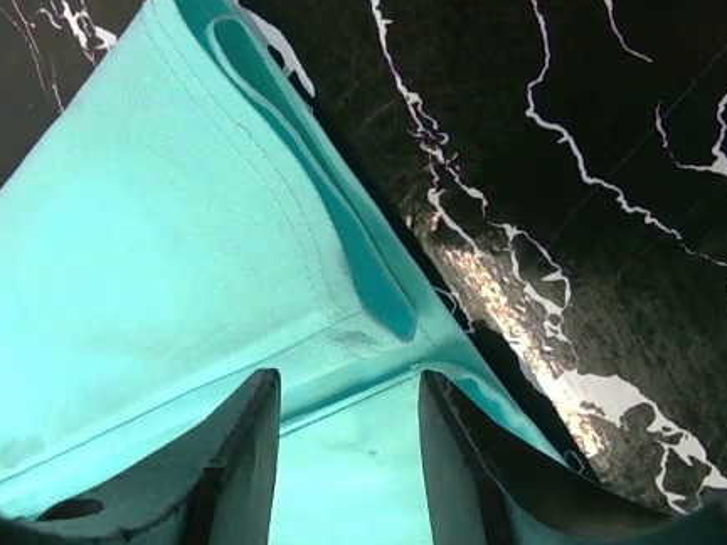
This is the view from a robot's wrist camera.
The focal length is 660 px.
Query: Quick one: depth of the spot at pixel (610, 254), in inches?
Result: around 6.2in
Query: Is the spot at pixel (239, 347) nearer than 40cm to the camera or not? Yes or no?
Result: yes
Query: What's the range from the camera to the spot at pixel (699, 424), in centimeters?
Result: around 16.4cm
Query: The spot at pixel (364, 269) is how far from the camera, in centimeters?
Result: around 16.4cm
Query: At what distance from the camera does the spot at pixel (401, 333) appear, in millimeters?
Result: around 169mm
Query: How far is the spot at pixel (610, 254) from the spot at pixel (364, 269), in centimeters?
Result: around 5.9cm
